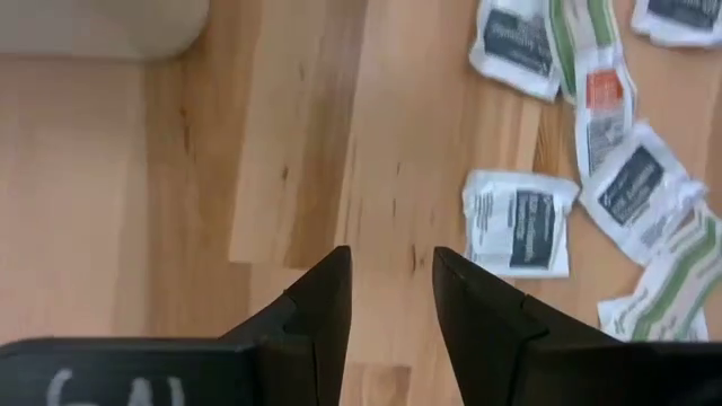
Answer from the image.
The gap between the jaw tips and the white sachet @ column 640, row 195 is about 5.6 inches.
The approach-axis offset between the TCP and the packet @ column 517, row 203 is 2.4 inches.
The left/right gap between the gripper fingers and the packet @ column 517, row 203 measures 2.4 inches right.
